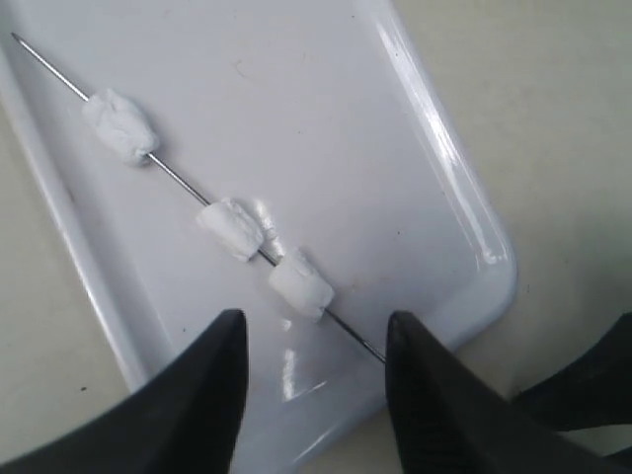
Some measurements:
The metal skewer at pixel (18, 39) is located 161 millimetres from the end effector's fingertips.
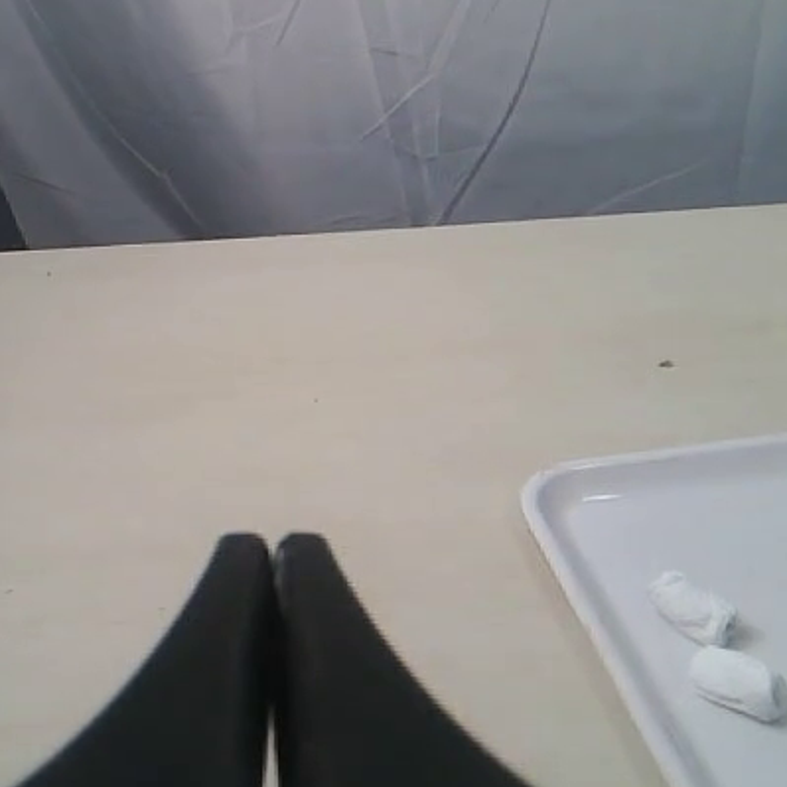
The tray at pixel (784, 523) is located 340 millimetres from the end effector's fingertips.
